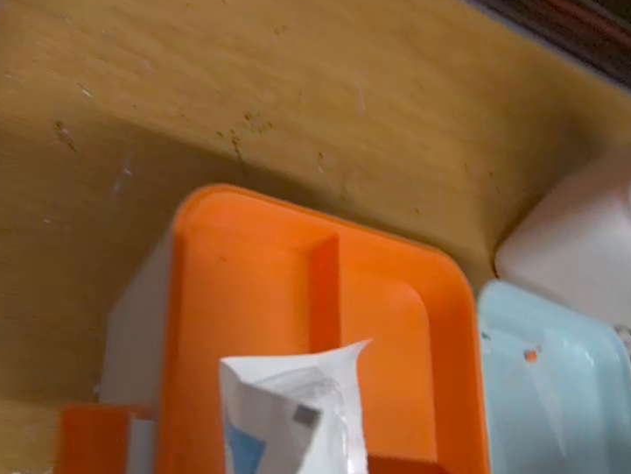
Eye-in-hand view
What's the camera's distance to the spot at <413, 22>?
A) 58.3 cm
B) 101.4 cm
A
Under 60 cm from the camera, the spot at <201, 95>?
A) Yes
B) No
A
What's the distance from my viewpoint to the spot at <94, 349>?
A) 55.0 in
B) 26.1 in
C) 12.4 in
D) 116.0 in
C
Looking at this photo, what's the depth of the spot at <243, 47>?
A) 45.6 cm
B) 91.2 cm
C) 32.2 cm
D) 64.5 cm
A
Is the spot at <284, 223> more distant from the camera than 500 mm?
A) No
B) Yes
A
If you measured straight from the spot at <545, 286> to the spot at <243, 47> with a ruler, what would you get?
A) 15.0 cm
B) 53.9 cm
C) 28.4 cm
C
